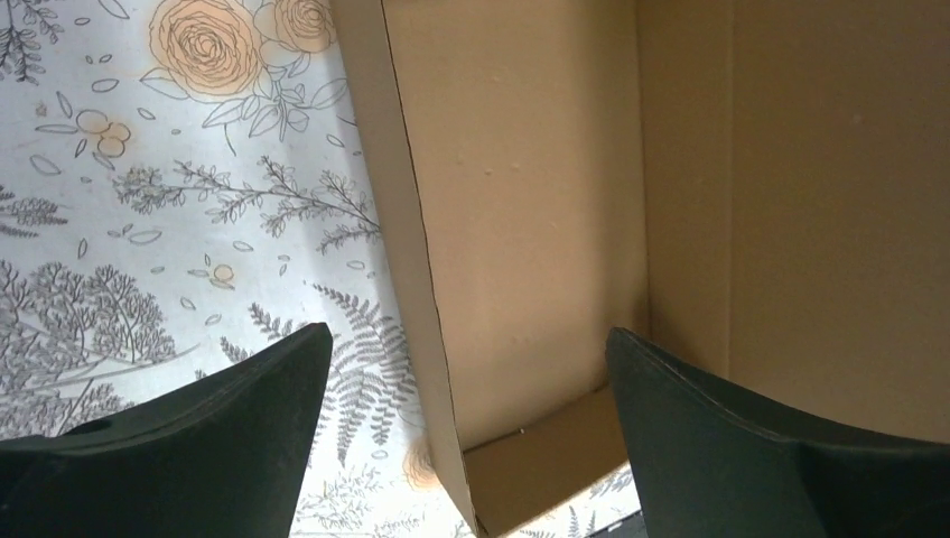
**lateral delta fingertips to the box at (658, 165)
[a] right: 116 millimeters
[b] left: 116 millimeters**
a

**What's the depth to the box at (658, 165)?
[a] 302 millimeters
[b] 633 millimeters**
a

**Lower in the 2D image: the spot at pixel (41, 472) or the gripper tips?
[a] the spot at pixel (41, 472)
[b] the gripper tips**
a

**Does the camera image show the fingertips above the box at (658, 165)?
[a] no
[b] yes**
a

